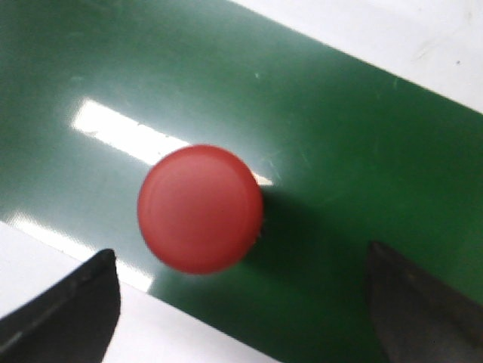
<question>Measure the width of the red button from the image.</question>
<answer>36mm</answer>
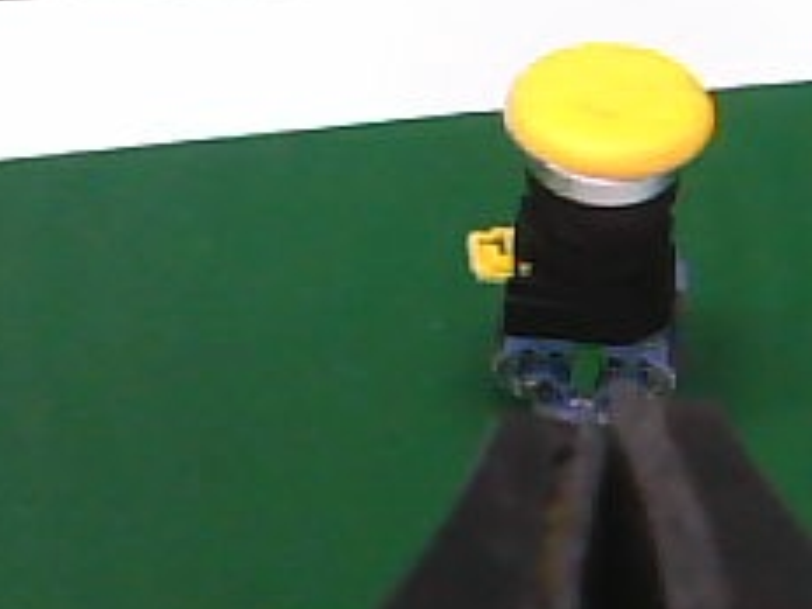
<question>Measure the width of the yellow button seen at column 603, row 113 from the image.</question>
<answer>38mm</answer>
